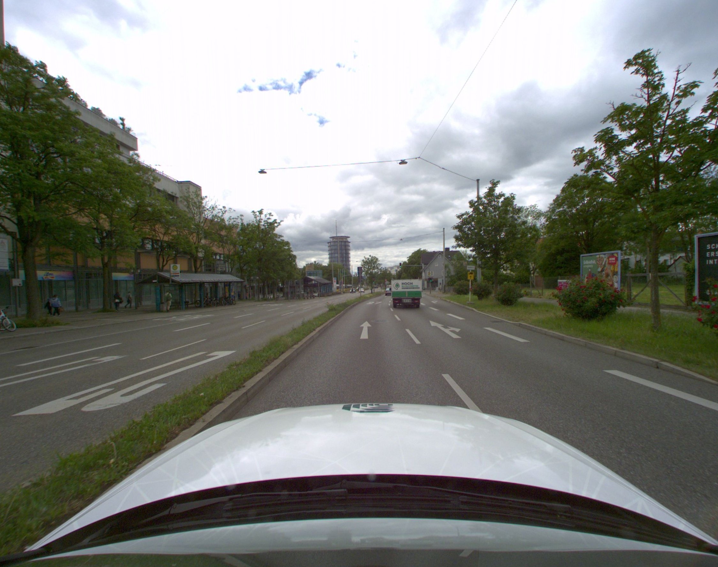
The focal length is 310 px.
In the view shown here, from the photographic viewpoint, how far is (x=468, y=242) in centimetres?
2162

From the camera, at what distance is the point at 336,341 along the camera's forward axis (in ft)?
29.4

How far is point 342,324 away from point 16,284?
2459 centimetres

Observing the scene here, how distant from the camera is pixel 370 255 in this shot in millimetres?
58154

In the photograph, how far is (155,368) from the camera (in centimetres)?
660

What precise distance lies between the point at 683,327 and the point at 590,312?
3.12 meters

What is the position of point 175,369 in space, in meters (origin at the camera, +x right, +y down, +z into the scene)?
(-3.77, 1.75, 6.41)

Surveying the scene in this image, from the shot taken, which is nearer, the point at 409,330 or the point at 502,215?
the point at 409,330

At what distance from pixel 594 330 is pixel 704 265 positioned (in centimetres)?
829

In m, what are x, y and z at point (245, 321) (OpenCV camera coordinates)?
(-6.07, 2.01, 16.77)

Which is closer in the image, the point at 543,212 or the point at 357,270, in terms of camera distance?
the point at 357,270

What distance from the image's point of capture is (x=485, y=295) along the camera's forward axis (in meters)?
26.2

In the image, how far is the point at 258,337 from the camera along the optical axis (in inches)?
407

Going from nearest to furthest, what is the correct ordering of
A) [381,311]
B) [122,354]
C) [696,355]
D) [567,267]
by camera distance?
[696,355] < [122,354] < [381,311] < [567,267]

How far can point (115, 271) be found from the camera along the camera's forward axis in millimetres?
31233

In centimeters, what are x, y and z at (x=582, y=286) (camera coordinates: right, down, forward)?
(772, 9, 1058)

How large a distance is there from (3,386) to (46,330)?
12.2 metres

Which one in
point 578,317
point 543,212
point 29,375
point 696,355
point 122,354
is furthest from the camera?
point 543,212

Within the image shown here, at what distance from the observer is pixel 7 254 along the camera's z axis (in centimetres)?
2120

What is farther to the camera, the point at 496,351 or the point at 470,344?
the point at 470,344

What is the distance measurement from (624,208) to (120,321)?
24.9 m

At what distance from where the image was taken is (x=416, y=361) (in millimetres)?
6398

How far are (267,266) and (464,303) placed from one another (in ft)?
112
